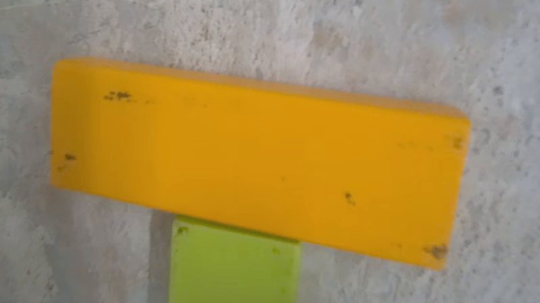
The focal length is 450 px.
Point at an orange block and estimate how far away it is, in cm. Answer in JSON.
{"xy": [326, 167], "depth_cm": 9.3}
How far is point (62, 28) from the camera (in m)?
0.119
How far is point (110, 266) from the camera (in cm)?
12.6
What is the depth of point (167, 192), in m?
0.103
